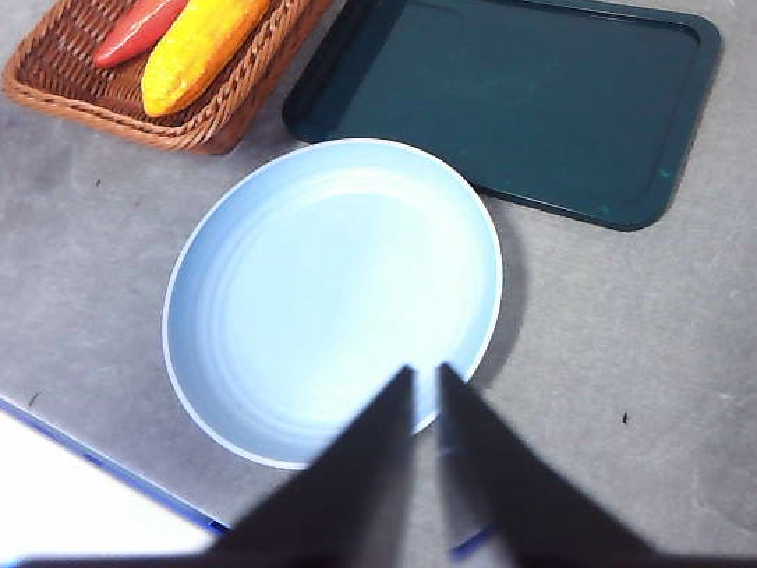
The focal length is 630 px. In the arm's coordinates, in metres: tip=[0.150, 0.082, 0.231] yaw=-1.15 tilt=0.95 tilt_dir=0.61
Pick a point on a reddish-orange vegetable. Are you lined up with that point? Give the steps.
Reddish-orange vegetable: pixel (154, 13)
Where the gripper would land, going straight down: (533, 524)
Error right in the image: about -0.245 m
Error up in the image: about 0.346 m
Image right, in the arm's axes = (cos(yaw), sin(yaw)) = (cos(-1.15), sin(-1.15)) = (0.408, -0.913)
Image up, in the arm's axes = (-sin(yaw), cos(yaw)) = (0.913, 0.408)
Move = error right * image right + error up * image up = -0.245 * (0.408, -0.913) + 0.346 * (0.913, 0.408) = (0.216, 0.365) m
Goal = tip + move = (0.150, 0.082) + (0.216, 0.365) = (0.366, 0.447) m
Distance to move = sqrt(0.216^2 + 0.365^2) = 0.424 m
Lined up (within 0.02 m)? 0.424 >= 0.02, so no
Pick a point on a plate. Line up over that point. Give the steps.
Plate: pixel (346, 267)
Where the gripper would land, going straight down: (533, 524)
Error right in the image: about -0.099 m
Error up in the image: about 0.143 m
Image right, in the arm's axes = (cos(yaw), sin(yaw)) = (cos(-1.15), sin(-1.15)) = (0.408, -0.913)
Image up, in the arm's axes = (-sin(yaw), cos(yaw)) = (0.913, 0.408)
Move = error right * image right + error up * image up = -0.099 * (0.408, -0.913) + 0.143 * (0.913, 0.408) = (0.090, 0.149) m
Goal = tip + move = (0.150, 0.082) + (0.090, 0.149) = (0.240, 0.231) m
Distance to move = sqrt(0.090^2 + 0.149^2) = 0.174 m
Lined up already (within 0.02 m)? 0.174 >= 0.02, so no
